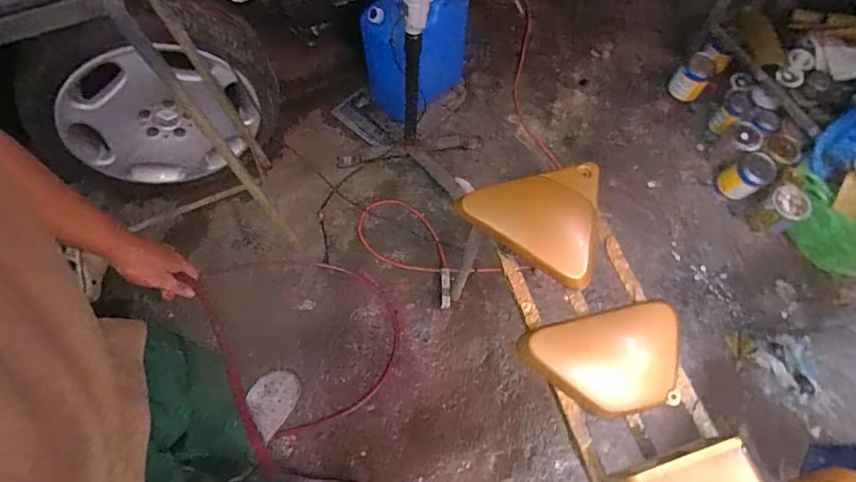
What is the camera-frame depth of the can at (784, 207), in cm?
144.8
